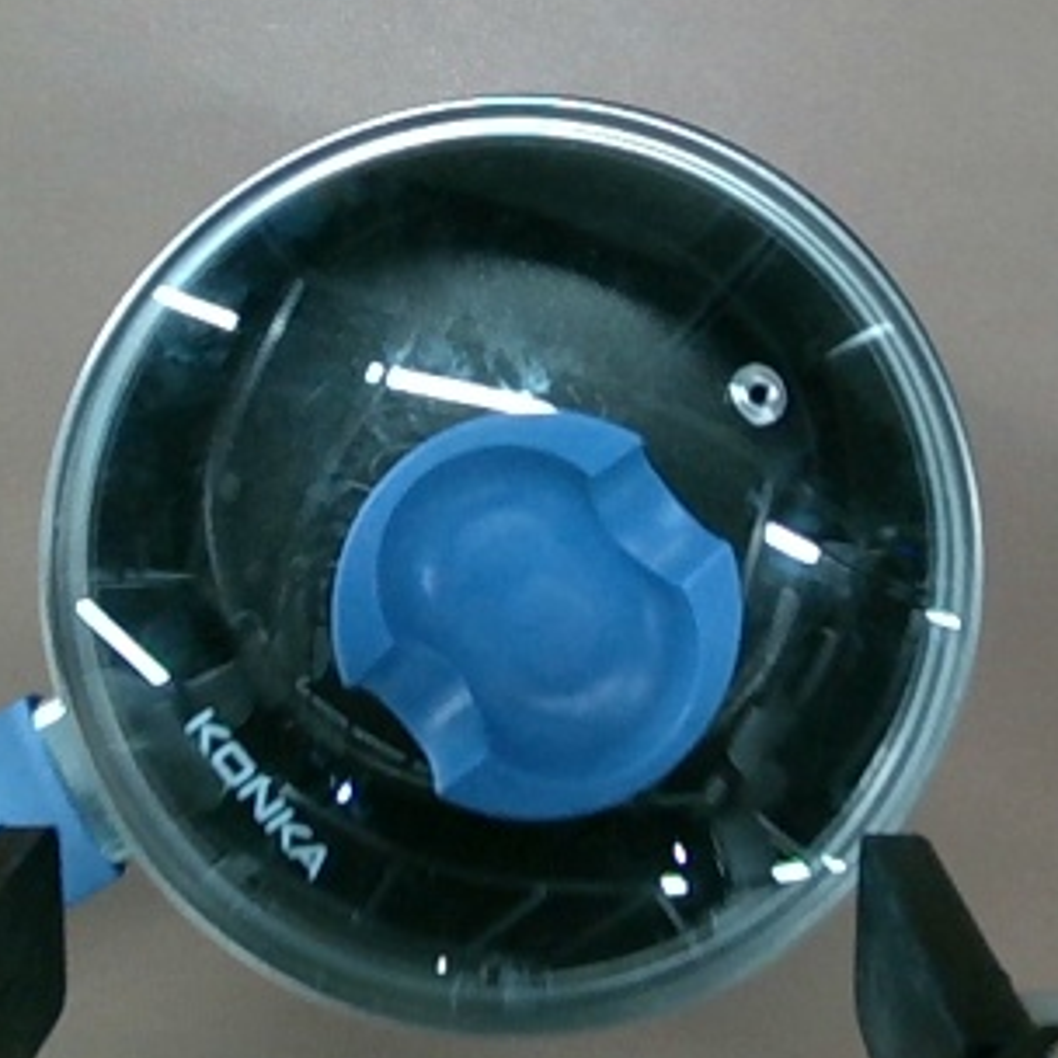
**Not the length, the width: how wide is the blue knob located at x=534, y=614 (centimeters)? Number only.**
6.1

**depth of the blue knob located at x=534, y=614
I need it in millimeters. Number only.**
203

